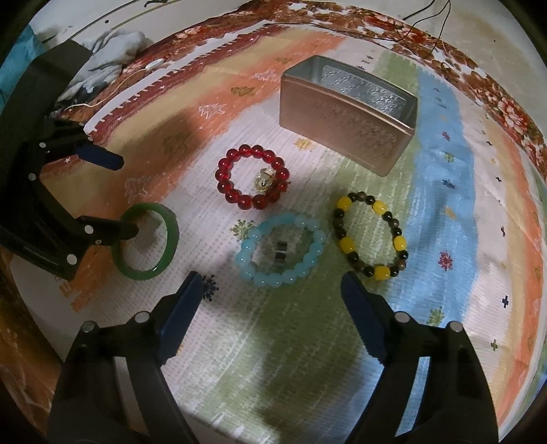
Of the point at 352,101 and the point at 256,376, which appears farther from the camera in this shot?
the point at 352,101

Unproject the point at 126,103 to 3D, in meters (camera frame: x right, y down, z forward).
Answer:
(-0.275, -0.220, 0.274)

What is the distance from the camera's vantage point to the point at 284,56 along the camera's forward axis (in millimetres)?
328

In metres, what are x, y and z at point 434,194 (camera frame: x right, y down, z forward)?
(0.190, -0.031, 0.193)

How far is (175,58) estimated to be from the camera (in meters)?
0.362

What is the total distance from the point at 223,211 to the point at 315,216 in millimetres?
82

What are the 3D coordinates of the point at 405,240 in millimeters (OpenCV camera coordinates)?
(122, 18, 166)

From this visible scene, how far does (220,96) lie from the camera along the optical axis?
0.262m

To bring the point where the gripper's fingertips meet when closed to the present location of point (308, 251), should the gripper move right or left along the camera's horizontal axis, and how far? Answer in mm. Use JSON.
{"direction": "right", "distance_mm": 27}

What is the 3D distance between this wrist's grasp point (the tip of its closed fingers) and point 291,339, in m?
0.054

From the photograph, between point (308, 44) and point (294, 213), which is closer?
point (294, 213)

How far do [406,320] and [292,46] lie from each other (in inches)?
20.83

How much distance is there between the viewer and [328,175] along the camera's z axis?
0.204m

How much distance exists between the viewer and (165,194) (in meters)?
0.189

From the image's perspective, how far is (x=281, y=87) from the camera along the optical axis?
0.186 meters

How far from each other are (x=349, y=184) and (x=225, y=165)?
0.411 ft

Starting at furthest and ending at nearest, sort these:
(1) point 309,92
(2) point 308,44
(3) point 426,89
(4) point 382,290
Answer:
(2) point 308,44, (3) point 426,89, (1) point 309,92, (4) point 382,290

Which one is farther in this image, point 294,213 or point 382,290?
point 294,213

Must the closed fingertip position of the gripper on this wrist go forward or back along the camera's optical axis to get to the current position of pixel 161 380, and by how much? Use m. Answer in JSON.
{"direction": "back", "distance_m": 0.088}

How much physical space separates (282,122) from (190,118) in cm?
12.2

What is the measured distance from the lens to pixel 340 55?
0.342 metres

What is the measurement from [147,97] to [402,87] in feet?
1.601

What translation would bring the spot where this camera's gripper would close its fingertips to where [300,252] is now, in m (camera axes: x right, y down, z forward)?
(0.021, -0.011, 0.041)

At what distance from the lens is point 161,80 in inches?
12.14

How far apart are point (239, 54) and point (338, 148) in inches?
13.50

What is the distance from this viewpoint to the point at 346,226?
0.181m

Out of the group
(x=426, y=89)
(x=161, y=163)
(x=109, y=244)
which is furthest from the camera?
(x=426, y=89)
